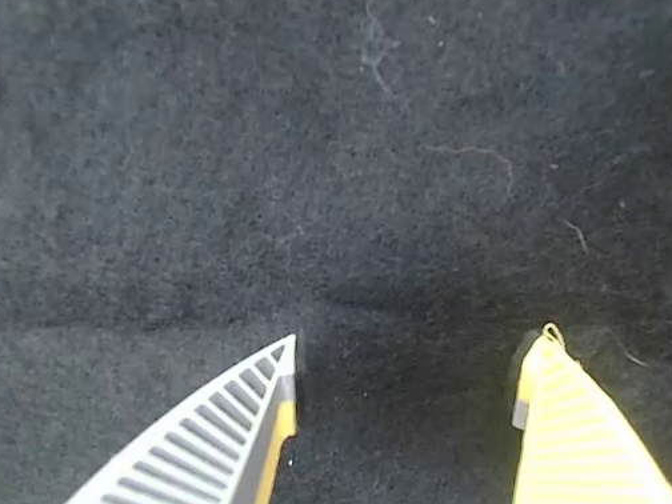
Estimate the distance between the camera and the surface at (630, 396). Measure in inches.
5.1 inches.
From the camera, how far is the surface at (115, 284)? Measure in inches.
5.1 inches.
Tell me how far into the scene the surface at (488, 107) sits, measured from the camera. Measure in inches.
4.5 inches.
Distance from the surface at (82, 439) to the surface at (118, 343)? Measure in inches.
1.1 inches.
